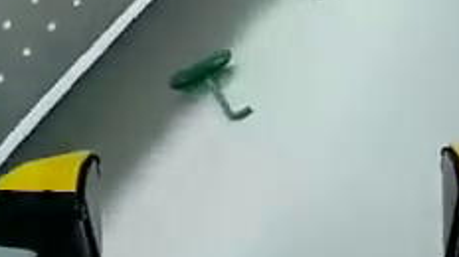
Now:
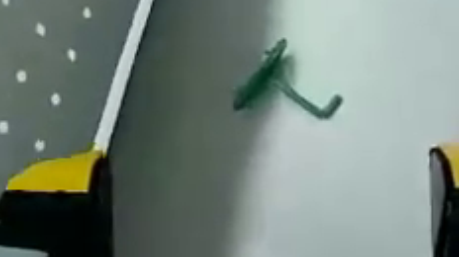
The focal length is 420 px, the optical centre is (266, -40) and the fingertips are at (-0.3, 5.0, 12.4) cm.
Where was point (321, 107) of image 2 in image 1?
[233, 111]
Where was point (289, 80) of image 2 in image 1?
[222, 84]
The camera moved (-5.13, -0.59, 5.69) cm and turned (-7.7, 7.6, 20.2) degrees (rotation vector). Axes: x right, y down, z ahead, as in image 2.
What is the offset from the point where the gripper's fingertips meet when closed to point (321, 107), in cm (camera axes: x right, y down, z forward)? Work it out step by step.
Same point in image 1: (233, 111)
Lens distortion: small
Without the rotation = (233, 111) rotated by (7.7, -7.6, -20.2) degrees = (223, 64)
Disparity in x = 223 - 321 = -98 px
Pixels from centre = 223 - 266 = -43 px
Depth = (focal length · move right - pixels from centre · move ahead) / disparity = (420 · (-5.13) - (-43) · 5.69) / (-98) = (-2154.6 - (-244.67)) / (-98) = -1909.93 / (-98) = 19.5 cm
Right of the camera ≈ 2.7 cm
Down from the camera ≈ 7.1 cm
Offset = (right, down, depth) - fingertips = (2.7, 7.1, 19.5) - (-0.3, 5.0, 12.4) = (3.0, 2.1, 7.1) cm
If I closed now, would that point be between the fingertips? no
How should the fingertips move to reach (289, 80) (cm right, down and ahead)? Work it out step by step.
Same point in image 1: (222, 84)
Lens distortion: small
Without the rotation = (222, 84) rotated by (7.7, -7.6, -20.2) degrees = (204, 44)
Disparity in x = 204 - 289 = -85 px
Pixels from centre = 204 - 266 = -62 px
Depth = (focal length · move right - pixels from centre · move ahead) / disparity = (420 · (-5.13) - (-62) · 5.69) / (-85) = (-2154.6 - (-352.78)) / (-85) = -1801.82 / (-85) = 21.2 cm
Right of the camera = (x - centre x) · depth / focal length = (289 - 266) · 21.2 / 420 = 1.2 cm
Down from the camera = (y - centre y) · depth / focal length = (80 - (-40)) · 21.2 / 420 = 6.1 cm
Offset = (right, down, depth) - fingertips = (1.2, 6.1, 21.2) - (-0.3, 5.0, 12.4) = (1.5, 1.1, 8.8) cm
If I closed now, would that point be between the fingertips? no
